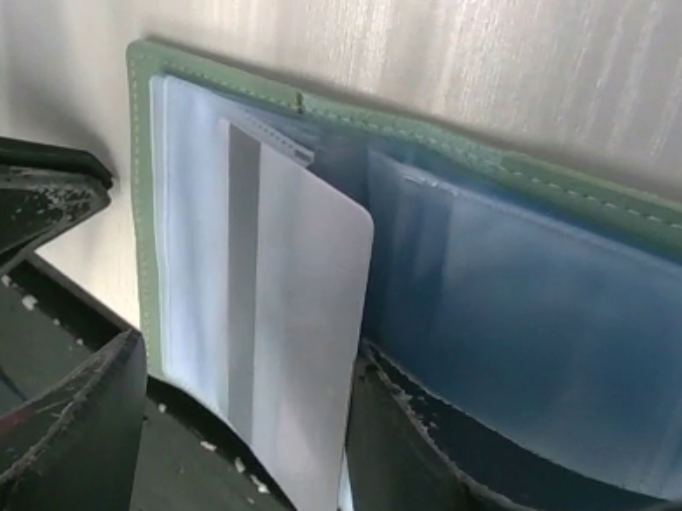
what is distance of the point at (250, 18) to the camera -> 0.14 m
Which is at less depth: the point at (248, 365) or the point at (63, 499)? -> the point at (63, 499)
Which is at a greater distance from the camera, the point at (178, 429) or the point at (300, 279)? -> the point at (178, 429)
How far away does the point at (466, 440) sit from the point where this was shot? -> 0.09 m
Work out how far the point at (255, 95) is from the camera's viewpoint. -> 0.15 m
